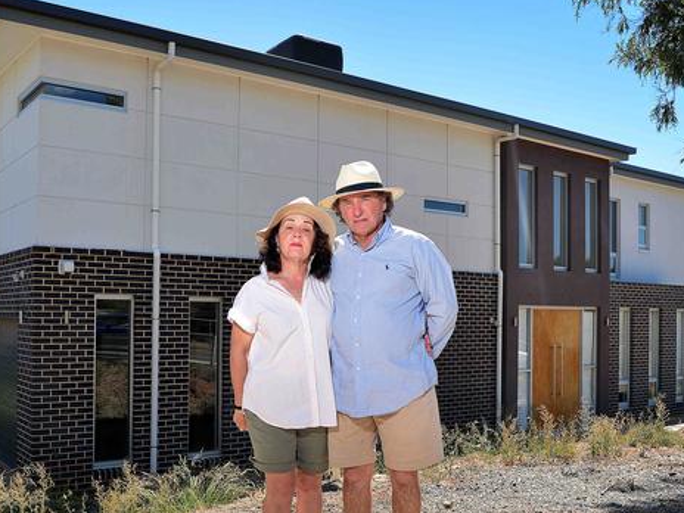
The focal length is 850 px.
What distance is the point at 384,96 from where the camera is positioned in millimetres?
12044

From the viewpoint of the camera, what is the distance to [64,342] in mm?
9208

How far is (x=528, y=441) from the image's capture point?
34.1ft

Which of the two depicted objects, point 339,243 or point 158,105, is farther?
point 158,105

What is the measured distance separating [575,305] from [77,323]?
9.43 metres

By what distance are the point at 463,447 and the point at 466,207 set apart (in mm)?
4639

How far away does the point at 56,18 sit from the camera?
350 inches

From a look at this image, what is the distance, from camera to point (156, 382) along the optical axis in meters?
9.82

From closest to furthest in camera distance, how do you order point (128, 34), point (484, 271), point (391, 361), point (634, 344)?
point (391, 361) → point (128, 34) → point (484, 271) → point (634, 344)

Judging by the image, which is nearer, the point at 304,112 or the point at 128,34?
the point at 128,34

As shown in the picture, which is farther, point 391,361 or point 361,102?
point 361,102

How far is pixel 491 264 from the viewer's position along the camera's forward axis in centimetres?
1402

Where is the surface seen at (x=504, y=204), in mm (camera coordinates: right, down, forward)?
(2697, -869, 14180)

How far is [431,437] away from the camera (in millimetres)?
4406

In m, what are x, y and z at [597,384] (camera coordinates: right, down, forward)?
(4.76, 2.38, 16.04)

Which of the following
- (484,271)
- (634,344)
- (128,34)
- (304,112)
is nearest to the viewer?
(128,34)

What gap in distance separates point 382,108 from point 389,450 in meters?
8.65

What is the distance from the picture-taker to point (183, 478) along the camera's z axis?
8.47m

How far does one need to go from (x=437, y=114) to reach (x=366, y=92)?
151 centimetres

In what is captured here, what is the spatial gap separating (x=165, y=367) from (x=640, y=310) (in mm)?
11318

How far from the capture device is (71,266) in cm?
922

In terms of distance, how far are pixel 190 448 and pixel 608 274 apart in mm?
9332

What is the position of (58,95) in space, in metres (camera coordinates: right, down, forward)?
(-3.19, -1.81, 9.34)
